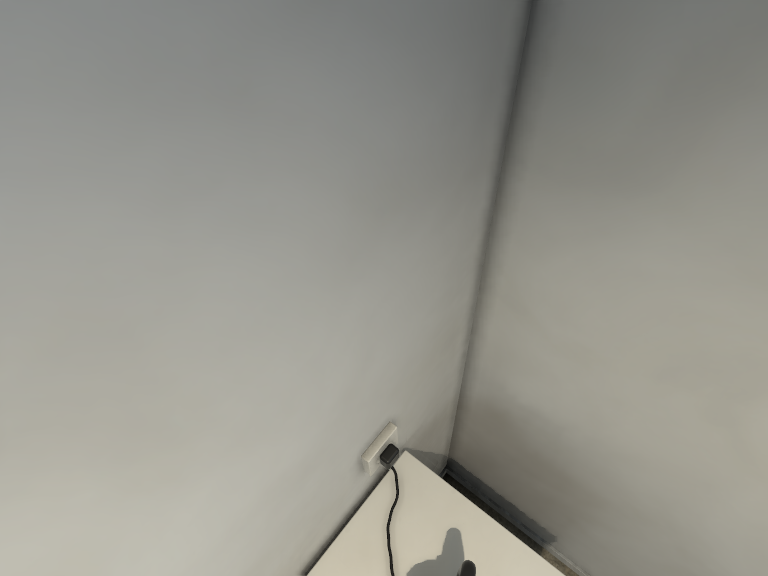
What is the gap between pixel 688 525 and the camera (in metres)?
1.00

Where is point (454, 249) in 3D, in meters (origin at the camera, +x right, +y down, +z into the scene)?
(0.104, -0.057, 0.722)

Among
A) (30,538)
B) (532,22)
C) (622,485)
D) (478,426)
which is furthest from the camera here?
(478,426)

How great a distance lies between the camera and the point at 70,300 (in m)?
0.27

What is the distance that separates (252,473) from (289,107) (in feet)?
1.36

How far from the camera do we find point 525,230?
75.7 cm

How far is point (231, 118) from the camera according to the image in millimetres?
296

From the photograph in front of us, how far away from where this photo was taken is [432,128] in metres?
0.49

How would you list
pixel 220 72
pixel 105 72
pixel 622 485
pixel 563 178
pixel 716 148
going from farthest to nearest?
pixel 622 485, pixel 563 178, pixel 716 148, pixel 220 72, pixel 105 72

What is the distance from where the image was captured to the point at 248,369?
447 millimetres

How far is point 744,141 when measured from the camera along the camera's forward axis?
0.48 metres

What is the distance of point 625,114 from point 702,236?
0.17 m

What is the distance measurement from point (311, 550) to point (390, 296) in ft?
1.93

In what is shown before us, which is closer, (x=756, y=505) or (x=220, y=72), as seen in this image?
(x=220, y=72)

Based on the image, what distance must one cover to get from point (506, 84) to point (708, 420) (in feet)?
1.99

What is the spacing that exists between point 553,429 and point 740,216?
701 millimetres

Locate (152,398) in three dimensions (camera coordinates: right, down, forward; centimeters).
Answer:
(-17.2, 8.2, 36.4)

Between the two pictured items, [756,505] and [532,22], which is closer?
[532,22]

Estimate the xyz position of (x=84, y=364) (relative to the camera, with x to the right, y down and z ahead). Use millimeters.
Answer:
(-184, 47, 300)

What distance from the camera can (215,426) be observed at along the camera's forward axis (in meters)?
0.45

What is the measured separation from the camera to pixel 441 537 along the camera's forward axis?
38.04 inches

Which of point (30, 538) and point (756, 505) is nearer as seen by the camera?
point (30, 538)

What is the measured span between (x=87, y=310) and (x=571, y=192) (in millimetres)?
580
